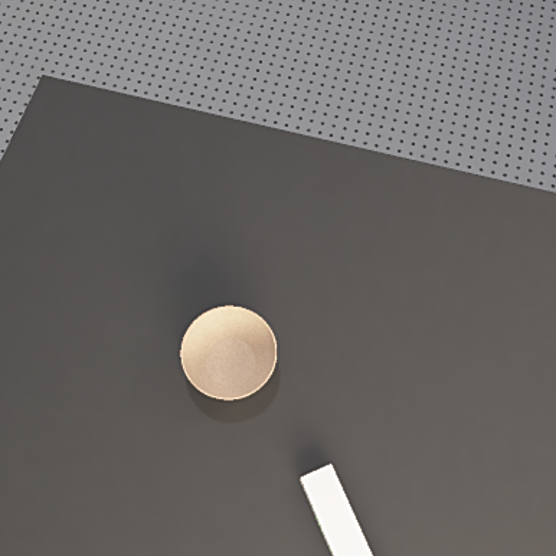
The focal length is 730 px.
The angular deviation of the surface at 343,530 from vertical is 90°.
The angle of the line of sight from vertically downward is 22°.
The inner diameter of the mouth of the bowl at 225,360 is 0.08 metres.
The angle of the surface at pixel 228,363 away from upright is 90°.
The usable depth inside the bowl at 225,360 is 0.03 metres.
